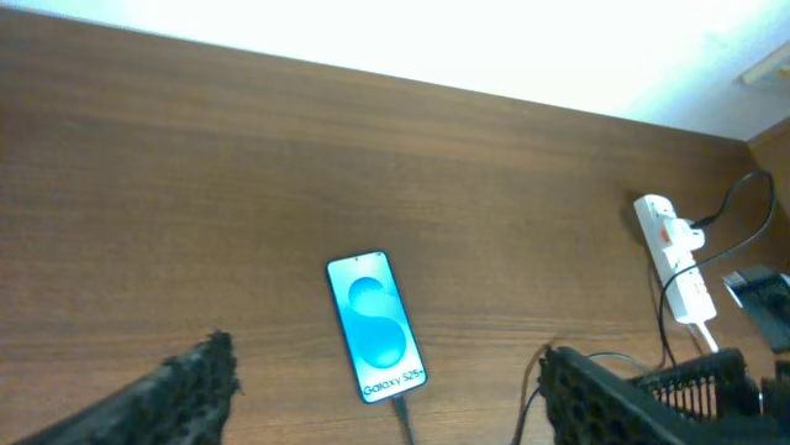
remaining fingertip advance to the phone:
25.5 centimeters.
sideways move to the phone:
Left: 1.1 centimeters.
